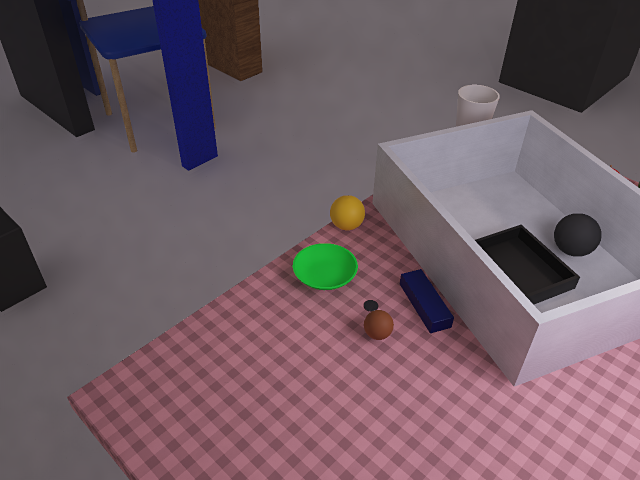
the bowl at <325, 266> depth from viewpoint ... 868 millimetres
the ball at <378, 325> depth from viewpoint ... 744 millimetres
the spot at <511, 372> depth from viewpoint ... 714 millimetres
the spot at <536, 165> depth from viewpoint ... 1006 millimetres
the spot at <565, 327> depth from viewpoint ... 667 millimetres
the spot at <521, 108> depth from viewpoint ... 2894 millimetres
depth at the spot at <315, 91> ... 3006 millimetres
